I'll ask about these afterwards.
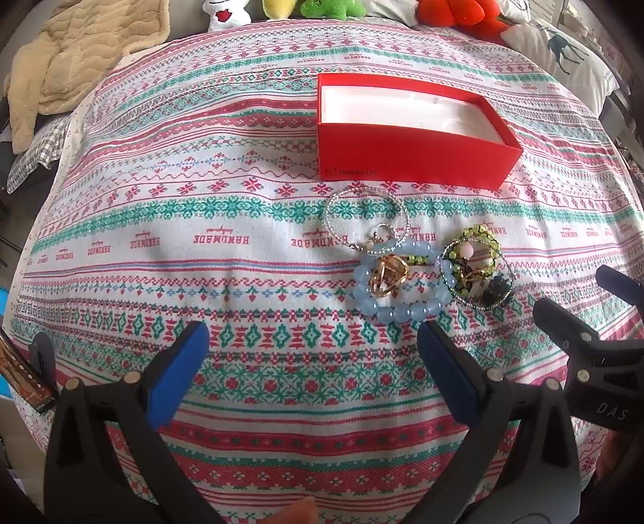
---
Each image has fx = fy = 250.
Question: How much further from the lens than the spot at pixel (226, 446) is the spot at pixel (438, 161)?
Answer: Close to 6.4 cm.

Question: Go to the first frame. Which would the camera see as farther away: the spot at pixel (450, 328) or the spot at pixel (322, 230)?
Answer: My answer is the spot at pixel (322, 230).

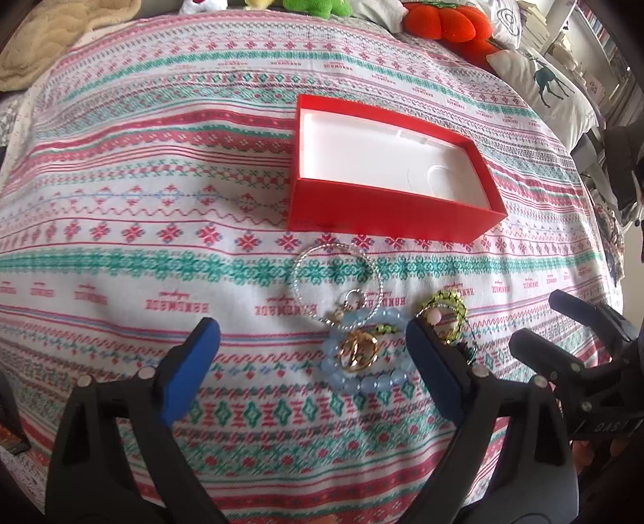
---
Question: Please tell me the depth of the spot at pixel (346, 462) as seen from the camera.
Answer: 11.6 cm, roughly.

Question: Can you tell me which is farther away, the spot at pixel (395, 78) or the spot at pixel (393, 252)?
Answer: That's the spot at pixel (395, 78).

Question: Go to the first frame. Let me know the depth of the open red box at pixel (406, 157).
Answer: Estimated at 17.3 cm.

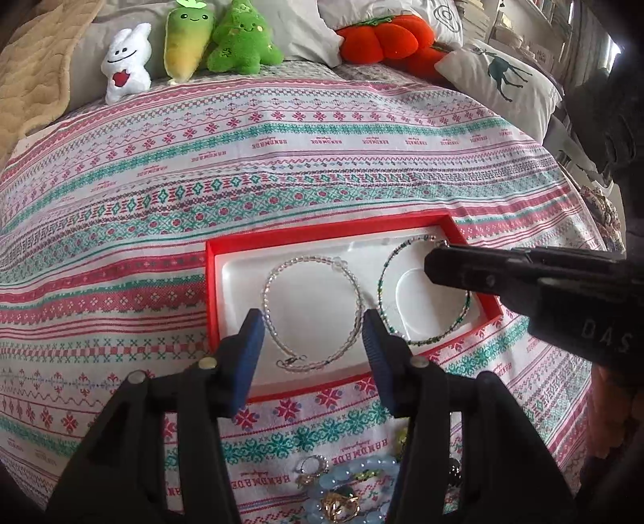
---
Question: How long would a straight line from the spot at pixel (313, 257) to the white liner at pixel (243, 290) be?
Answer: Estimated: 4.9 cm.

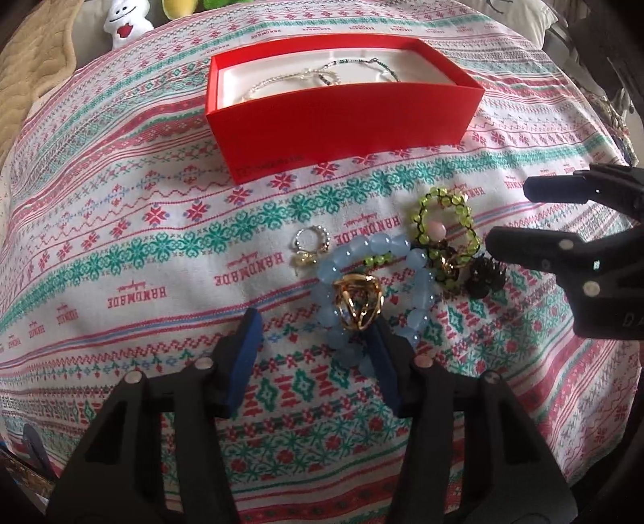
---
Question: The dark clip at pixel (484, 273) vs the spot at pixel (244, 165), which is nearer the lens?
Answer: That's the dark clip at pixel (484, 273).

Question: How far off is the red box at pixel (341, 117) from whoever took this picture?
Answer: Roughly 12.3 cm from the viewpoint.

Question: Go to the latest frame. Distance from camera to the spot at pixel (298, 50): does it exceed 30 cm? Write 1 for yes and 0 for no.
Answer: 0

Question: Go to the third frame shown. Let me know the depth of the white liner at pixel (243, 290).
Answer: That's 14.4 cm.

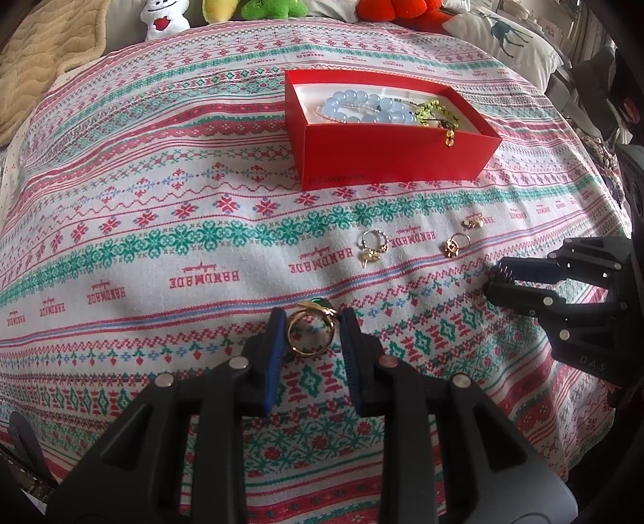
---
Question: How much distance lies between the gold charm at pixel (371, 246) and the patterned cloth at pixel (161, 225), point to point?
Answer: It's about 13.8 cm.

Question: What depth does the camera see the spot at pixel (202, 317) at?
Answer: Around 12.2 cm.

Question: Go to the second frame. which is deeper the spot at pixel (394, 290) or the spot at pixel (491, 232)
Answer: The spot at pixel (491, 232) is the more distant one.

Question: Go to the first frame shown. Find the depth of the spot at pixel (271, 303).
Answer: Approximately 15.4 cm.

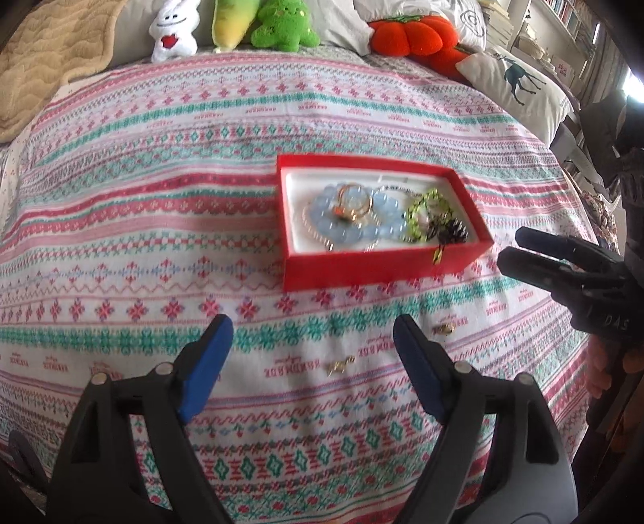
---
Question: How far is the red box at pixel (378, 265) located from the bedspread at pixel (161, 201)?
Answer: Around 19.6 cm, point to point.

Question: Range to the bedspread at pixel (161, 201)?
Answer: The bedspread at pixel (161, 201) sits about 19.5 cm away.

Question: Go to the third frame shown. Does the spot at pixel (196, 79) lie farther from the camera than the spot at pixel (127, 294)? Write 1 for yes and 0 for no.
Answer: 1

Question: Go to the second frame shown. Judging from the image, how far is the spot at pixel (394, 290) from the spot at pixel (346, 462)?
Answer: About 13.0 cm, straight-line.

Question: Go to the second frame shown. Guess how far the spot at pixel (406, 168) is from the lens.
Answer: About 18.4 cm from the camera.

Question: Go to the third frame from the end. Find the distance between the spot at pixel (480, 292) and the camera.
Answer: The depth is 11.7 cm.

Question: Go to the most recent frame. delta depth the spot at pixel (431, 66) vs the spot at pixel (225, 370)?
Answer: About 44.5 cm.

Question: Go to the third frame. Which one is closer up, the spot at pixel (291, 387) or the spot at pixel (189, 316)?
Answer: I'd say the spot at pixel (291, 387).

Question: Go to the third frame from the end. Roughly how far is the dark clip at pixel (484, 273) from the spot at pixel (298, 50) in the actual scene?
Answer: My estimate is 20.6 cm.

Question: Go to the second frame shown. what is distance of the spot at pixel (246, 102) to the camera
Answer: 21.0 cm, roughly.

